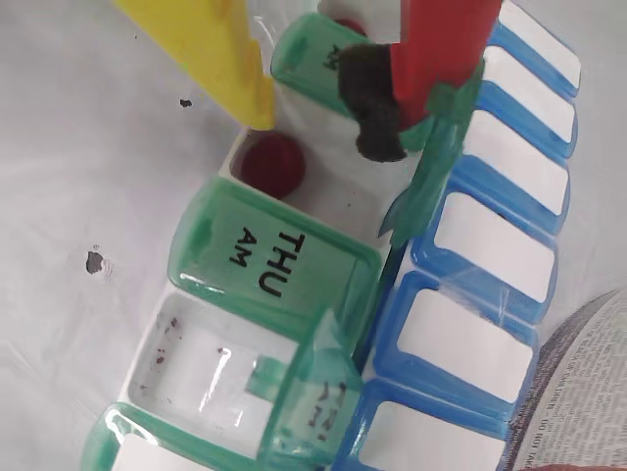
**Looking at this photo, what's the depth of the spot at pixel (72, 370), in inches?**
5.8

